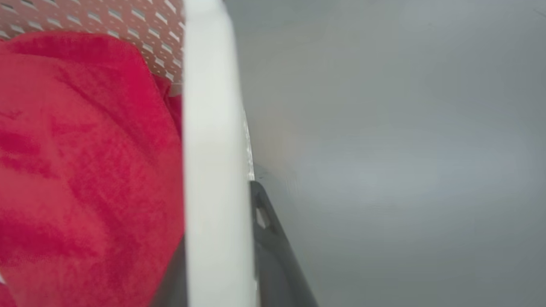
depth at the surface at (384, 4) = 41.4 centimeters.
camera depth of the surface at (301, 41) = 42.7 centimeters.
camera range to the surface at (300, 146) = 39.6 centimeters.
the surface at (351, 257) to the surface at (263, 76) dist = 26.1 centimeters.
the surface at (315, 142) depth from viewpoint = 39.4 centimeters.
